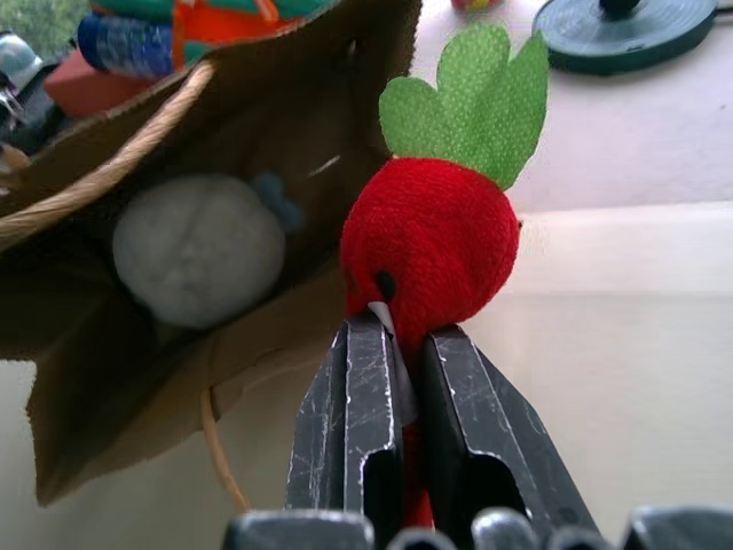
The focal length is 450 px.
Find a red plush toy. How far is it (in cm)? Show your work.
Location: (430, 246)
Edge pixels: (341, 244), (498, 288)
Apparent span = √((498 - 341)² + (288 - 244)²) = 163 px
Actual span ≈ 3.3 cm
Distance = focal length × actual span / apparent span = 450 × 3.3 / 163 = 9.1 cm
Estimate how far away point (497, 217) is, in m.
0.090
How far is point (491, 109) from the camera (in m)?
0.098
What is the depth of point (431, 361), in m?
0.074
